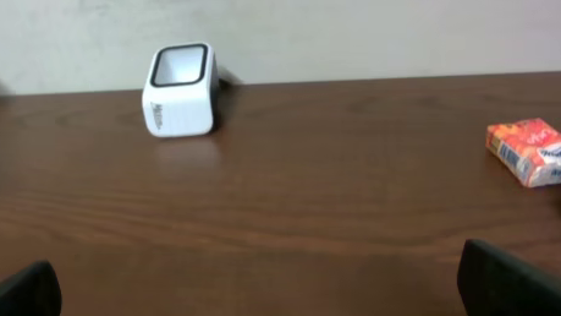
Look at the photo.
Measure the straight-line distance from pixel <513, 237> to pixel <322, 129>.
1: 235 millimeters
2: 338 millimeters
Answer: 1
How far away does pixel <300, 262> sit from the point where this was shot?
1: 700 millimeters
2: 322 millimeters
Answer: 2
Estimate how far from the lens pixel <64, 232> is.
1: 586 millimeters
2: 1436 millimeters
3: 375 millimeters
4: 918 millimeters
Answer: 3
What's the depth to pixel <163, 147>?
1: 492 millimeters
2: 703 millimeters
Answer: 1
Camera distance of pixel <334, 172>?
1: 133 millimeters
2: 420 millimeters
3: 236 millimeters
Answer: 2
Is pixel <213, 126> located more distant from the camera compared to pixel <513, 237>?
1: Yes
2: No
Answer: 1
Depth estimate for pixel <322, 129>, please.
1: 284 millimeters
2: 497 millimeters
Answer: 2
